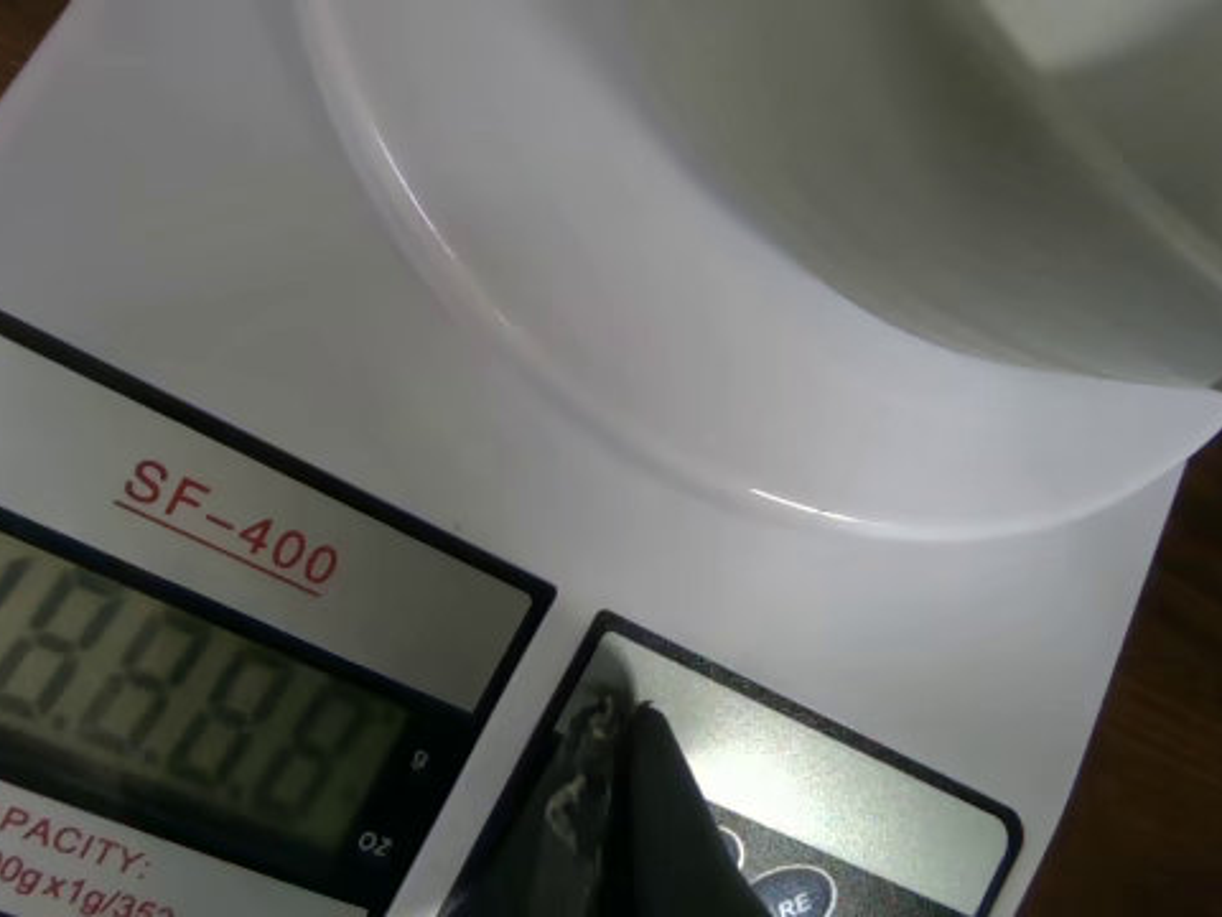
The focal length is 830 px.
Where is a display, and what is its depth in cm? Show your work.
Location: (54, 658)
Endpoints: (98, 768), (167, 607)
Apparent size = sqrt((167 - 98)^2 + (768 - 607)^2) = 175 px
Actual size ≈ 1.8 cm
Depth = focal length * actual size / apparent size = 830 * 1.8 / 175 = 8.5 cm
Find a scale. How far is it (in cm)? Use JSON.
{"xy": [337, 383], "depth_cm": 9.0}
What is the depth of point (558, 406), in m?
0.10
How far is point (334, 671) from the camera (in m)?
0.09
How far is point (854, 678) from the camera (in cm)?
10.6
